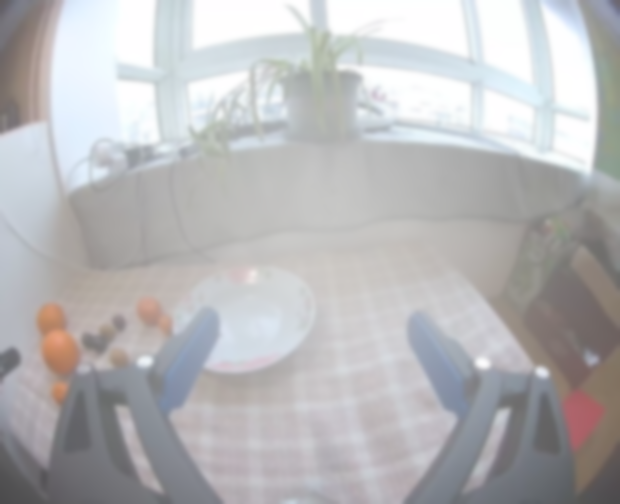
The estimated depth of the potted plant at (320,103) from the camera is 30.1 cm.
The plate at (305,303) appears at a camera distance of 29.5 cm.
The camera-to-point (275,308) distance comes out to 31.8 cm.
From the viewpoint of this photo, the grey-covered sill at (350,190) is 37.6 cm away.
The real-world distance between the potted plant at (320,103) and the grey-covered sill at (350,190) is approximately 14.6 cm.
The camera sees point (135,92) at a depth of 63.5 cm.
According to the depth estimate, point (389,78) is 92.6 cm from the camera.
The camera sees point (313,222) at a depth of 40.8 cm.
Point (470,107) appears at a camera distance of 99.3 cm.
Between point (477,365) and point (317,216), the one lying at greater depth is point (317,216).
